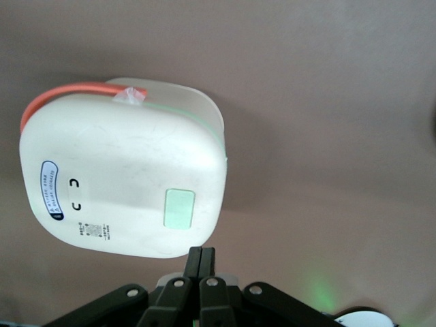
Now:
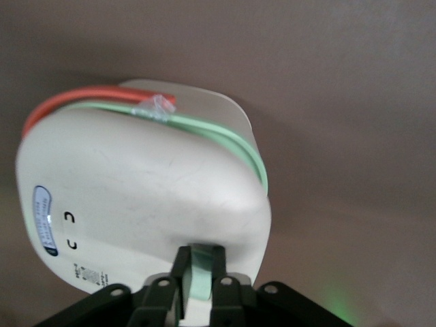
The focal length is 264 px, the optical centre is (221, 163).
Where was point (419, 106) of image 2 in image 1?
[372, 95]
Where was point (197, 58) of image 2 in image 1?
[173, 57]
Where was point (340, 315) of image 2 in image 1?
[319, 293]
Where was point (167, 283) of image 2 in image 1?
on the gripper
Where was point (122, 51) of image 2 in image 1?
[107, 52]
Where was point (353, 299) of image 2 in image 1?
[330, 277]
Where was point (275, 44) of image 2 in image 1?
[240, 43]
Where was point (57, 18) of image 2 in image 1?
[48, 25]
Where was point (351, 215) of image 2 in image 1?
[321, 197]
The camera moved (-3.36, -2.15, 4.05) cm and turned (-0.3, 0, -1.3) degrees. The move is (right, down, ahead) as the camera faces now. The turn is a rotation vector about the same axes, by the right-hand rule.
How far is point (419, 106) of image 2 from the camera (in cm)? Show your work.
Same point in image 1: (372, 95)
Lens distortion: small
Without the rotation = (372, 95) rotated by (0.3, 0, 1.3) degrees = (374, 97)
Shift in x = 374 - 419 = -45 px
Pixels from centre = 374 - 221 = 153 px
Depth = (focal length * move right - pixels from centre * move ahead) / shift = (264 * (-3.36) - 153 * 4.05) / (-45) = (-887.04 - 619.65) / (-45) = -1506.69 / (-45) = 33.5 cm
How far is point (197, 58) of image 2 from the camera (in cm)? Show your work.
Same point in image 1: (173, 57)
Lens distortion: small
Without the rotation = (173, 57) rotated by (0.3, 0, 1.3) degrees = (175, 54)
Shift in x = 175 - 197 = -22 px
Pixels from centre = 175 - 221 = -46 px
Depth = (focal length * move right - pixels from centre * move ahead) / shift = (264 * (-3.36) - (-46) * 4.05) / (-22) = (-887.04 - (-186.3)) / (-22) = -700.74 / (-22) = 31.9 cm
